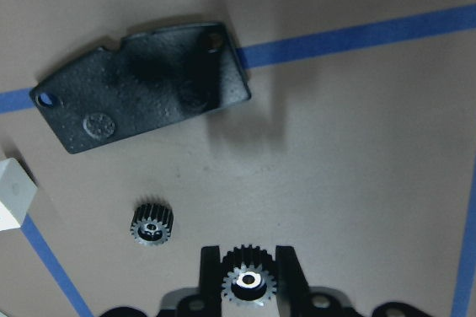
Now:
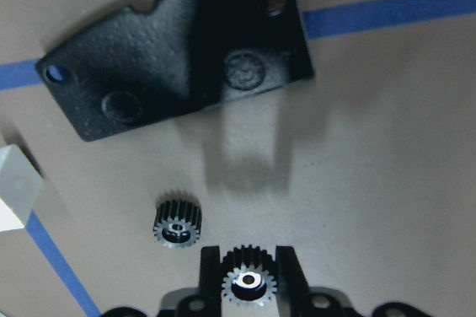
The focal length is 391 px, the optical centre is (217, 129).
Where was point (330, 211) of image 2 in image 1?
[281, 210]
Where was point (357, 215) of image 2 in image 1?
[305, 214]
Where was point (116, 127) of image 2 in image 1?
[95, 142]
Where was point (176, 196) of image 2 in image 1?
[150, 200]
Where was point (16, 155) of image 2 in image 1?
[14, 166]
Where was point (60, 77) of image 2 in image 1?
[49, 102]
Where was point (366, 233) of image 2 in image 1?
[315, 230]
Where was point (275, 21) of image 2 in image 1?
[214, 56]
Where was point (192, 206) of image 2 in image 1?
[164, 208]
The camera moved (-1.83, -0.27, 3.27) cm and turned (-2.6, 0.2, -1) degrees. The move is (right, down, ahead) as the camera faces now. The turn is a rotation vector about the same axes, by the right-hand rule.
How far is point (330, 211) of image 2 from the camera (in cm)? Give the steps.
Match in image 1: (281, 210)
Lens distortion: small
Corrected for the turn = (281, 210) rotated by (2.6, -0.2, 1) degrees = (278, 193)
Disparity in x = 278 - 330 = -52 px
Pixels from centre = 278 - 217 = 61 px
Depth = (focal length * move right - pixels from centre * move ahead) / disparity = (391 * (-1.83) - 61 * 3.27) / (-52) = (-715.53 - 199.47) / (-52) = -915 / (-52) = 17.6 cm
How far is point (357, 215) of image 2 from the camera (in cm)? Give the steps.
Match in image 1: (305, 214)
Lens distortion: small
Corrected for the turn = (305, 214) rotated by (2.6, -0.2, 1) degrees = (301, 197)
Disparity in x = 301 - 357 = -56 px
Pixels from centre = 301 - 217 = 84 px
Depth = (focal length * move right - pixels from centre * move ahead) / disparity = (391 * (-1.83) - 84 * 3.27) / (-56) = (-715.53 - 274.68) / (-56) = -990.21 / (-56) = 17.7 cm
